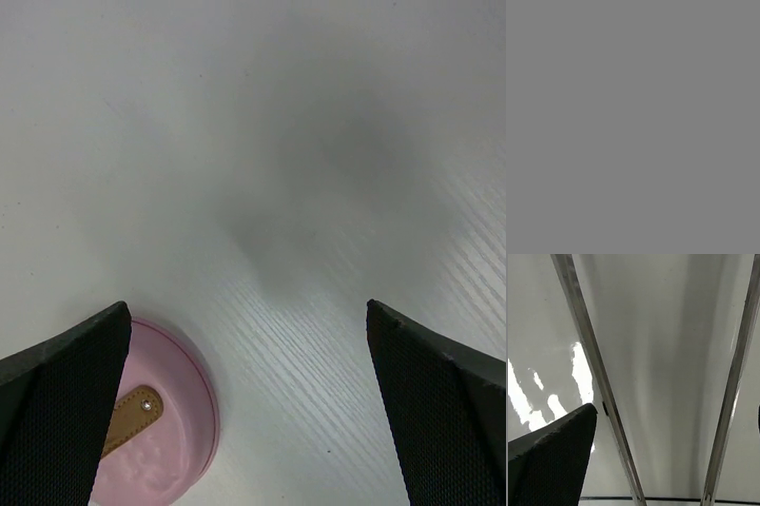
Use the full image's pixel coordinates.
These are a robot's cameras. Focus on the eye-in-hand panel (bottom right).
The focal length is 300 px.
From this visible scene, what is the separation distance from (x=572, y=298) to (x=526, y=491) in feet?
0.37

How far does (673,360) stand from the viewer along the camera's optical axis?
0.572 ft

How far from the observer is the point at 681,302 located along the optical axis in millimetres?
165

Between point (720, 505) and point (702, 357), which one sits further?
point (720, 505)

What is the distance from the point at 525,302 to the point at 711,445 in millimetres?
136

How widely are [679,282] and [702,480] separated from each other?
0.12 meters

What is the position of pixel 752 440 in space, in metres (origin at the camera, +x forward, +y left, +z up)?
(0.180, -0.074, -0.038)

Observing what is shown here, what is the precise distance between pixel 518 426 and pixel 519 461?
0.382 feet

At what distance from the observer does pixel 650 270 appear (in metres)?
0.16

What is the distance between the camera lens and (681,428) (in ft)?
0.60

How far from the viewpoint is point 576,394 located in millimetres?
186

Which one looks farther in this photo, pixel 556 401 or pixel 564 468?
pixel 556 401

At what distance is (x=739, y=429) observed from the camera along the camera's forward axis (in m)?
0.18

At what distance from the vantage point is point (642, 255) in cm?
16.1

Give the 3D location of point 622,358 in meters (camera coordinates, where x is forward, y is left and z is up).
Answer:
(0.178, 0.006, 0.013)

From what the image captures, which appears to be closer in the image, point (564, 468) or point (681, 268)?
point (564, 468)

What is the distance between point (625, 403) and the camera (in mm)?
184
